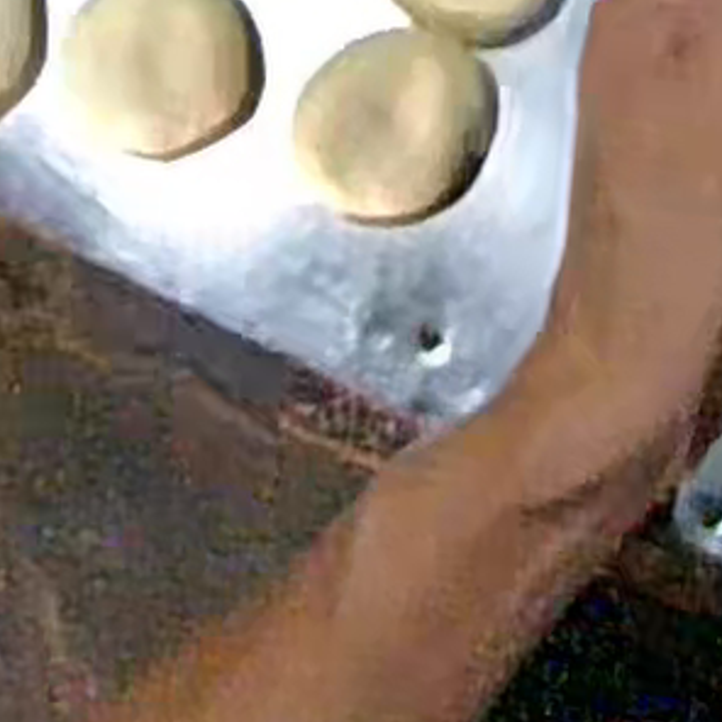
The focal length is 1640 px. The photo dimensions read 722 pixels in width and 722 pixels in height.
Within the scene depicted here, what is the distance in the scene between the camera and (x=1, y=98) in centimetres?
58.6

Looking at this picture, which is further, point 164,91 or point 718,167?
point 164,91

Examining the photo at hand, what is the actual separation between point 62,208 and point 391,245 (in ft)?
0.388

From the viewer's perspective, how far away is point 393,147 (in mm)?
560

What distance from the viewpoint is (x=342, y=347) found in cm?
57.5

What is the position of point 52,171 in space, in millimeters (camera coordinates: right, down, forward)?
(-108, -66, 586)

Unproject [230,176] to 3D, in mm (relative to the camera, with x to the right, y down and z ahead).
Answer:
(-45, -63, 572)

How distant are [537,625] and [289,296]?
8.85 inches

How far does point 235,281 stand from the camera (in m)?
0.578

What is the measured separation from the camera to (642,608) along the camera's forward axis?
41.6 cm

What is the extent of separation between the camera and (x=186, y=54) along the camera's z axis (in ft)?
1.856

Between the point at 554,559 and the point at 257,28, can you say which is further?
the point at 257,28

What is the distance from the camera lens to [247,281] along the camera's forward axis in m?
0.578

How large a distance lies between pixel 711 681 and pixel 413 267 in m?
0.207

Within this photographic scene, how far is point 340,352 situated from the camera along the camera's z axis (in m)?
0.575

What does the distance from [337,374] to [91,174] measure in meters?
0.110

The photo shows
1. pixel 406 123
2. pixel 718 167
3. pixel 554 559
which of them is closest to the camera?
pixel 718 167

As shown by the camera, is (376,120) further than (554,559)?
Yes

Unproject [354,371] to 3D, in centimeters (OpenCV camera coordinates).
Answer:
(-0.2, 0.4, 57.5)

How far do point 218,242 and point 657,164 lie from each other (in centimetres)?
27.0

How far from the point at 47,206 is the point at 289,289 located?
0.091m

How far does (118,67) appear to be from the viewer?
1.864ft

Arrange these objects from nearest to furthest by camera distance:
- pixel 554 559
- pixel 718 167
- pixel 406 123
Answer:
1. pixel 718 167
2. pixel 554 559
3. pixel 406 123
